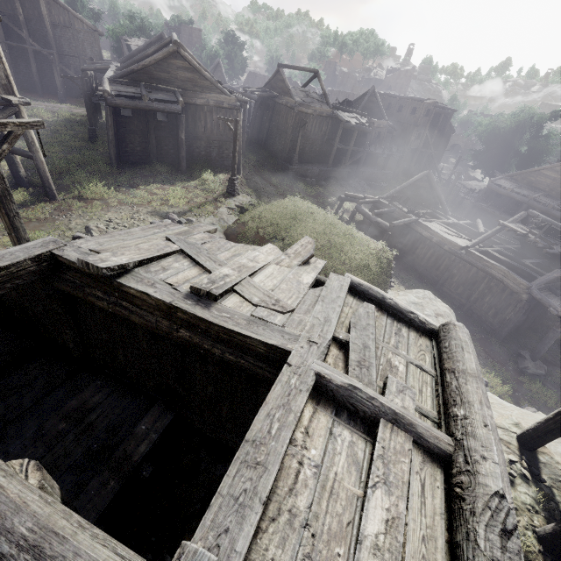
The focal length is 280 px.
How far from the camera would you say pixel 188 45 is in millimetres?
57656

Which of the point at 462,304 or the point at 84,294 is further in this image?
the point at 462,304

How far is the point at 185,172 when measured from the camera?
21797 millimetres

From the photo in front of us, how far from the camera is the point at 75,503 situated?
14.4ft

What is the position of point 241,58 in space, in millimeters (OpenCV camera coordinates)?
(-10039, -57186, 72188)

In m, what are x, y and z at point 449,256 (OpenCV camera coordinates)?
(12.45, -1.78, 20.70)

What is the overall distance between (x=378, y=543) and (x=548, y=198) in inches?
1580

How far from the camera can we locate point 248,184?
87.3 ft

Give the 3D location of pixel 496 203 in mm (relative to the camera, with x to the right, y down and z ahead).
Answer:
(26022, -9237, 33781)

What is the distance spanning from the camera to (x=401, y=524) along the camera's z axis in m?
2.55

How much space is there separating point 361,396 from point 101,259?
4037 millimetres

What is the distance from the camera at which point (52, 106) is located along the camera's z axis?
105 feet

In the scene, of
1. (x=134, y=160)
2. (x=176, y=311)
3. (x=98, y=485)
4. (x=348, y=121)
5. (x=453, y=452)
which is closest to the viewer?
(x=453, y=452)

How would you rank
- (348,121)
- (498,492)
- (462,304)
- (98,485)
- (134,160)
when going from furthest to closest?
(348,121), (134,160), (462,304), (98,485), (498,492)

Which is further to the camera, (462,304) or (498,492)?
(462,304)

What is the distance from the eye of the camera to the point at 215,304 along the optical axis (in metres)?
4.07

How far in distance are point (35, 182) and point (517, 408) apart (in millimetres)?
25071

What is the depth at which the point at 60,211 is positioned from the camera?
14.1 m

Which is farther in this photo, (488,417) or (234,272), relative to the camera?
(234,272)

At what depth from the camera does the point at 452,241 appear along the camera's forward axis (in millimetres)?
20438

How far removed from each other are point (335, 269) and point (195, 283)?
11336 millimetres

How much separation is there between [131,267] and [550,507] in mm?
9516

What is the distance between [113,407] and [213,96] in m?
23.3
